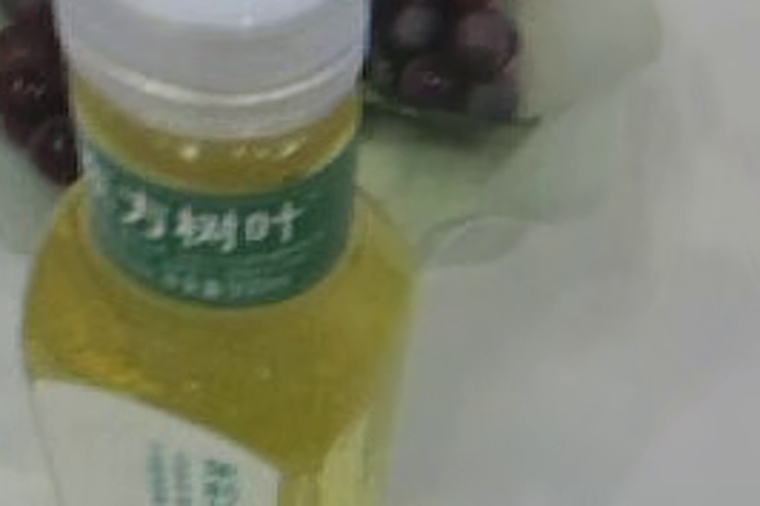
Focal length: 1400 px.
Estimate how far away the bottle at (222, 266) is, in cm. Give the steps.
True size ≈ 6.2 cm
Edges: (38, 252), (411, 282)
Apparent size = √((411 − 38)² + (282 − 252)²) = 374 px
Distance from the camera = focal length × true size / apparent size = 1400 × 6.2 / 374 = 23.2 cm
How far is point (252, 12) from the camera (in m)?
0.178
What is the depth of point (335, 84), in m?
0.192
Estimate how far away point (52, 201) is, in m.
0.381
